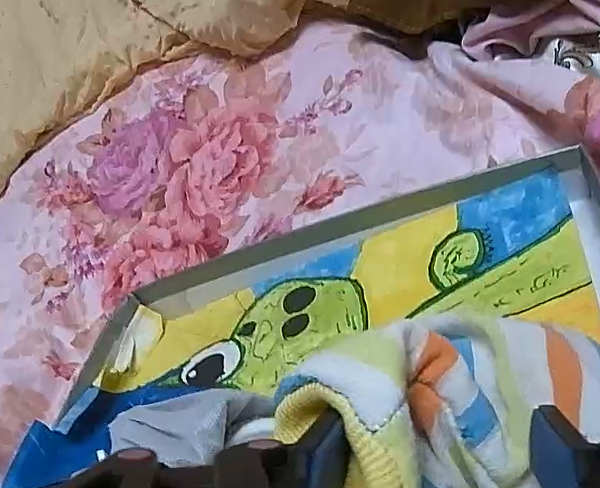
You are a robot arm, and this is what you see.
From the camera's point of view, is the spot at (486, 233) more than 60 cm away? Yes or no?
No.
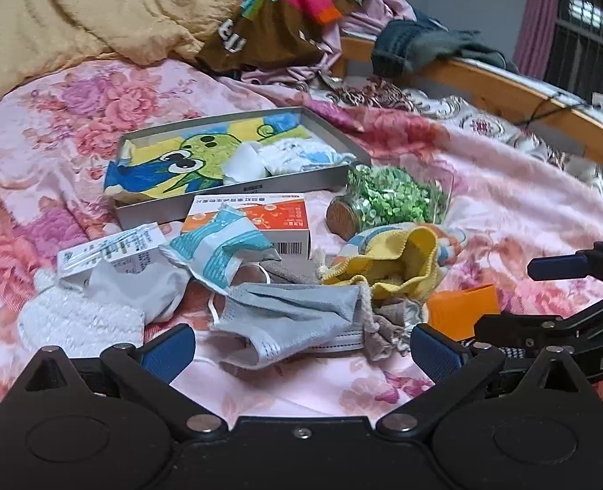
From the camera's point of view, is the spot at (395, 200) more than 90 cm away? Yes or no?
No.
